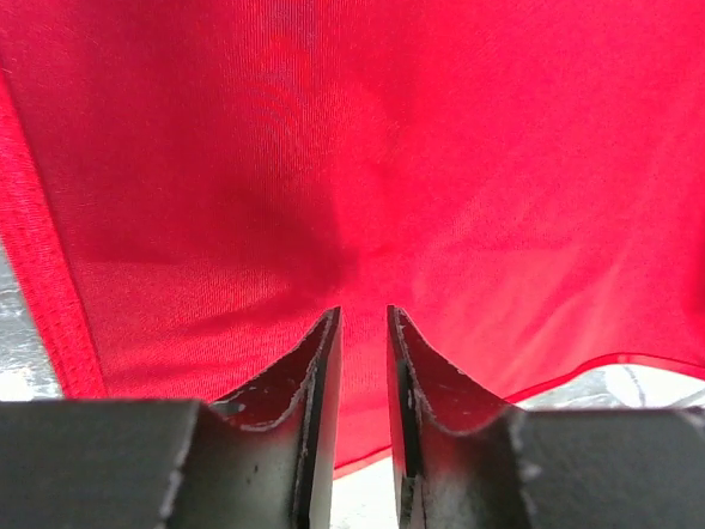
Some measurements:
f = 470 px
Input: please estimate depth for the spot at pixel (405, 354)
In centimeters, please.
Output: 10.2 cm
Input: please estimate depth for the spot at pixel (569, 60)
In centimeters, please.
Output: 15.9 cm
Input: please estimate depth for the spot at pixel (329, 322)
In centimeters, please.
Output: 12.8 cm
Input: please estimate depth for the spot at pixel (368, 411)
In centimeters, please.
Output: 20.5 cm
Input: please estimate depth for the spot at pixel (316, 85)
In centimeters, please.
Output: 12.3 cm
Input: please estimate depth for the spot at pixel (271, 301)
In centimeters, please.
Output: 15.2 cm
